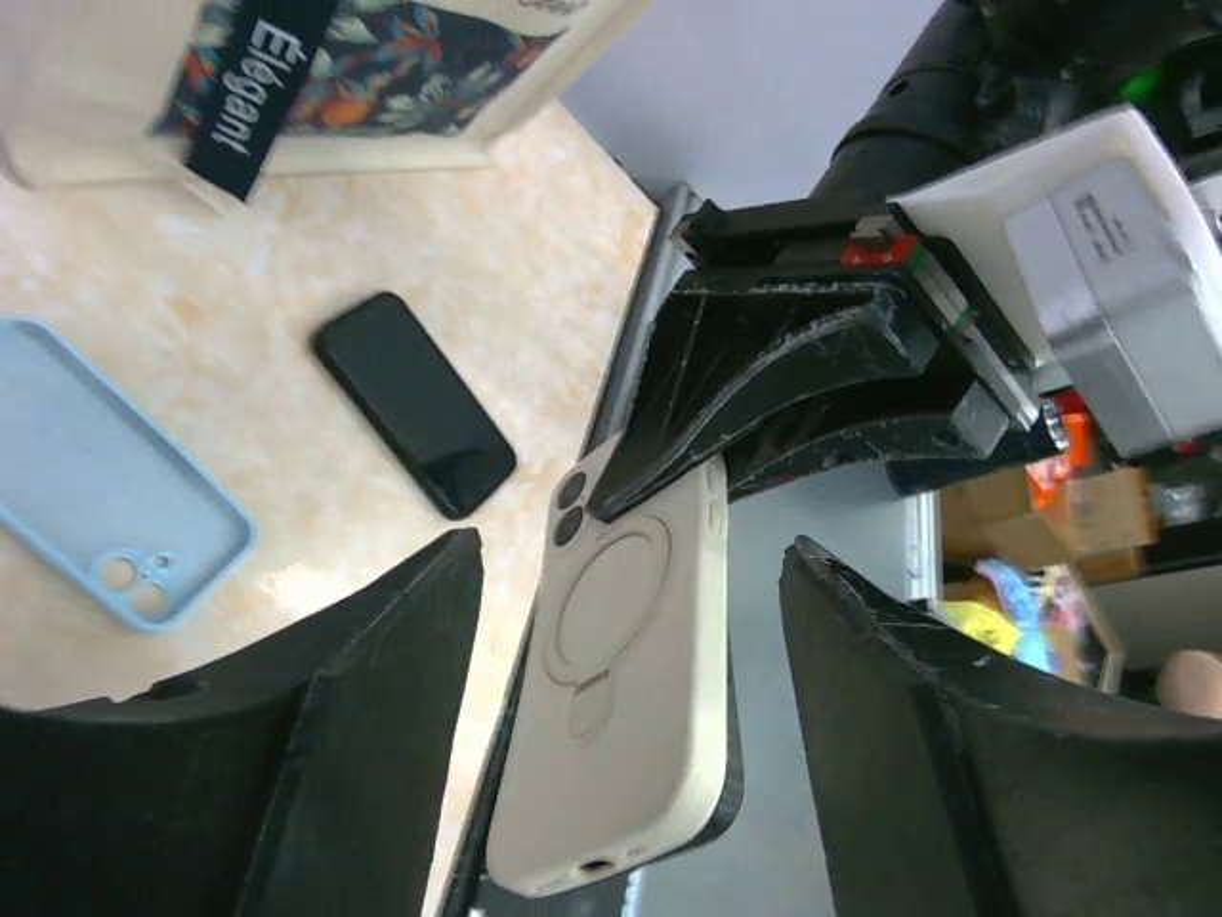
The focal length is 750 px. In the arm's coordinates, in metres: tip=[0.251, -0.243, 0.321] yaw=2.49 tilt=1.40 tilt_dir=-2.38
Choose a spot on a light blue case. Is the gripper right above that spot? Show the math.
Light blue case: pixel (100, 491)
Where the gripper would land: (202, 714)
Gap right in the picture ≈ -0.070 m
Gap up in the picture ≈ 0.092 m
Picture right, in the arm's axes = (cos(yaw), sin(yaw)) = (cos(2.49), sin(2.49)) = (-0.795, 0.606)
Picture up, in the arm's axes = (-sin(yaw), cos(yaw)) = (-0.606, -0.795)
Move = gap right × picture right + gap up × picture up = -0.070 × (-0.795, 0.606) + 0.092 × (-0.606, -0.795) = (0.000, -0.116) m
New position = tip + move = (0.251, -0.243) + (0.000, -0.116) = (0.251, -0.359) m
Distance to move = √(0.000² + (-0.116)²) = 0.116 m
Lined up (within 0.02 m)? 0.116 ≥ 0.02, so no
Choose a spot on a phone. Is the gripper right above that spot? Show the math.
Phone: pixel (375, 348)
Where the gripper would land: (202, 714)
Gap right in the picture ≈ 0.044 m
Gap up in the picture ≈ 0.227 m
Picture right, in the arm's axes = (cos(yaw), sin(yaw)) = (cos(2.49), sin(2.49)) = (-0.795, 0.606)
Picture up, in the arm's axes = (-sin(yaw), cos(yaw)) = (-0.606, -0.795)
Move = gap right × picture right + gap up × picture up = 0.044 × (-0.795, 0.606) + 0.227 × (-0.606, -0.795) = (-0.173, -0.154) m
New position = tip + move = (0.251, -0.243) + (-0.173, -0.154) = (0.078, -0.397) m
Distance to move = √((-0.173)² + (-0.154)²) = 0.232 m
Lined up (within 0.02 m)? 0.232 ≥ 0.02, so no
